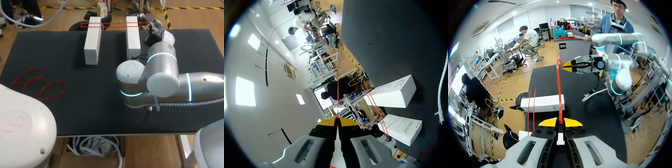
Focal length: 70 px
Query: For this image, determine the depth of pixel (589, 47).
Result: 1609 mm
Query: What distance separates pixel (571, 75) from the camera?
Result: 698 mm
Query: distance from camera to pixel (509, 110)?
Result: 1318 mm
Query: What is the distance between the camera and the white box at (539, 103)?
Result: 413 mm
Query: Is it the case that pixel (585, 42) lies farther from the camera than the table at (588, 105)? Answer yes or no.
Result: yes
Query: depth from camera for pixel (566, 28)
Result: 3021 mm
